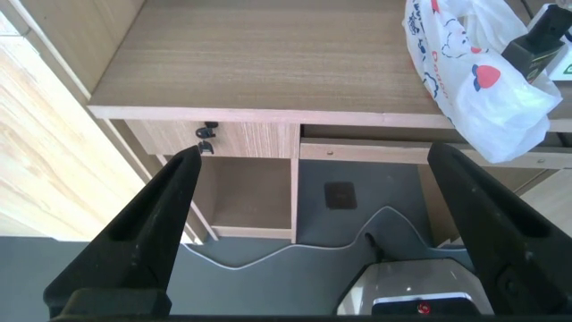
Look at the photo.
closer to camera: the bag at pixel x=465, y=80 or the open cupboard at pixel x=246, y=197? Reply in plain English.
The nearer one is the bag.

So how far away from us is the spot at x=468, y=28 in this picture? Reply in plain English.
0.516 m or so.

depth from camera for the spot at x=325, y=80
Reply in plain English.
Somewhere near 0.461 m.

Measure the open cupboard at pixel x=246, y=197 to the bag at pixel x=465, y=80, straight line. Reply in plain English.
About 0.765 m apart.

From the viewpoint of this shot, is the spot at x=420, y=190 under 3 m away? Write 1 for yes and 0 for no.
1

distance from camera to the spot at x=449, y=169? Reply in plain English.
The depth is 0.115 m.

Estimate how far the spot at x=325, y=80 lies from the spot at x=551, y=87 in the physical scene. Reply in plain English.
~0.299 m

Find how much deeper the spot at x=63, y=224 is than the spot at x=307, y=96 in this image. Reply in plain English.
I'd say 0.415 m.

